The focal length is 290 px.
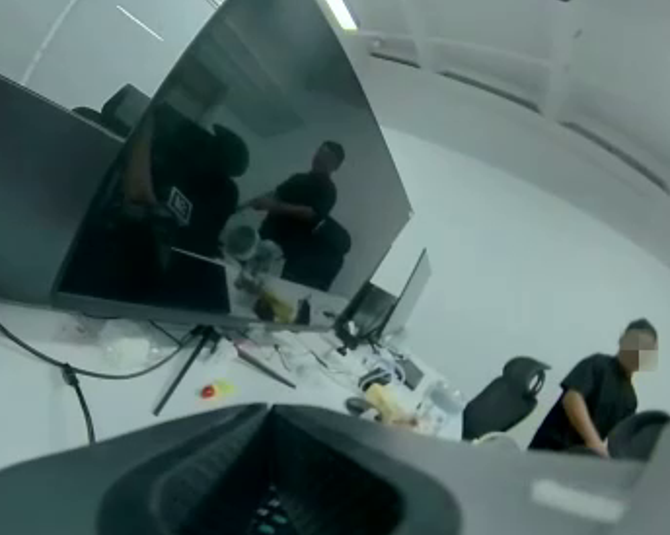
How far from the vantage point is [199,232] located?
0.904 ft

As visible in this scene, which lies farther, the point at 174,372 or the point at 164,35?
the point at 164,35

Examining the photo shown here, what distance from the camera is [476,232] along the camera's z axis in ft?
9.229

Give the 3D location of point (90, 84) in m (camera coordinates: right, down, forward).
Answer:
(-1.825, -1.468, 1.528)

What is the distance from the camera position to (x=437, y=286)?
281.0cm

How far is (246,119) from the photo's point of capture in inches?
9.62

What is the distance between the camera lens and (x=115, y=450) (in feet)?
0.176

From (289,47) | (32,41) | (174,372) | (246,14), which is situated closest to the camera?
(246,14)

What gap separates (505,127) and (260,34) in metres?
3.589

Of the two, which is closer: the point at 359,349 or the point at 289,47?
the point at 289,47

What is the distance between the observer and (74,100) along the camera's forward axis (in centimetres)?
148.7

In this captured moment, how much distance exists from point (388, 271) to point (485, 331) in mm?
1062

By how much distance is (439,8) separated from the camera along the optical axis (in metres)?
2.358

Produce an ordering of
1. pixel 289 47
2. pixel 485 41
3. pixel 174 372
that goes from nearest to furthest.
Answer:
pixel 289 47
pixel 174 372
pixel 485 41

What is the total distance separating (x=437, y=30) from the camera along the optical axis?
264.3 cm

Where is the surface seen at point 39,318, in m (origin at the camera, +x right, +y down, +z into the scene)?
(-0.375, 0.072, 0.256)

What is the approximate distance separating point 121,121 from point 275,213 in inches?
35.36

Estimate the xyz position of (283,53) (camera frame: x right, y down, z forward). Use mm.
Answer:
(-39, -200, 232)

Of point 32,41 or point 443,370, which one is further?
point 443,370

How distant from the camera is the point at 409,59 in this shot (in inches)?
134.79

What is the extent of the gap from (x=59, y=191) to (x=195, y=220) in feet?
0.581

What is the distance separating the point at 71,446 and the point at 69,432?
1.6cm

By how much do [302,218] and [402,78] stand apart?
3929mm
